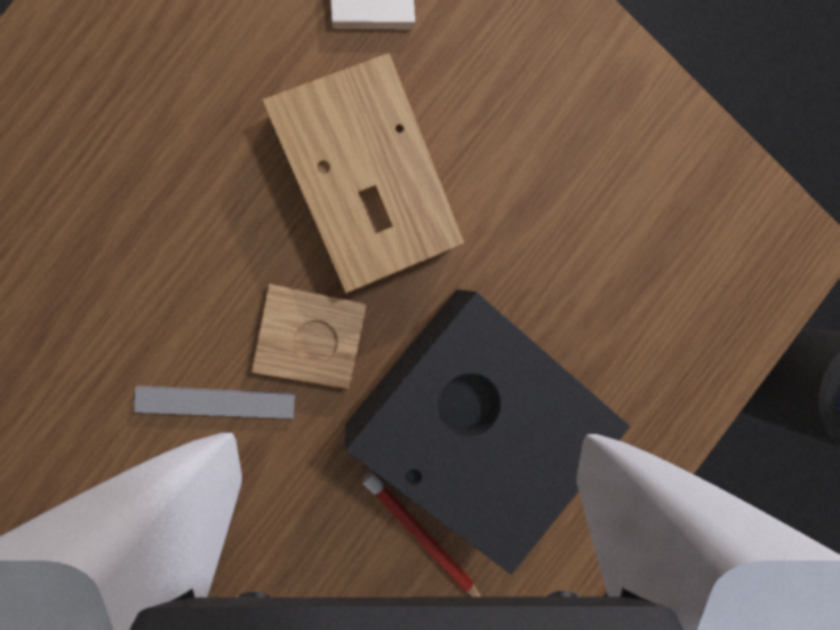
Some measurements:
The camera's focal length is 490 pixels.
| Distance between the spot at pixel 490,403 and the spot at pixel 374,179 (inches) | 6.1 in |
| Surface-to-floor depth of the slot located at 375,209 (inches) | 0.6 in |
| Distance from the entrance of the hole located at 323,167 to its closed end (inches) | 0.2 in |
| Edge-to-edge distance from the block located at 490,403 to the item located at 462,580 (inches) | 0.5 in |
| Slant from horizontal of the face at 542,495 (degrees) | 0 degrees |
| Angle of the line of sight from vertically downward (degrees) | 10 degrees |
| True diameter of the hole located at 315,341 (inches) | 1.1 in |
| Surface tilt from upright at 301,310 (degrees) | 90 degrees |
